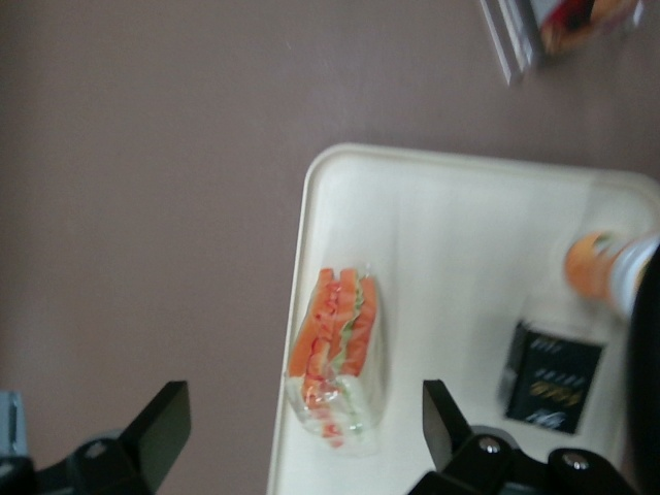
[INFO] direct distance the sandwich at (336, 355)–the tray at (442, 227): 0.125 meters
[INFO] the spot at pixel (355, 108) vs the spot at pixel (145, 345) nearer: The spot at pixel (355, 108)
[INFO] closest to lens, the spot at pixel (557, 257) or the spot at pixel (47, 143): The spot at pixel (557, 257)
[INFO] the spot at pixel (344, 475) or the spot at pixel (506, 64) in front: The spot at pixel (506, 64)
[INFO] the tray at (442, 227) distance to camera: 0.304 meters
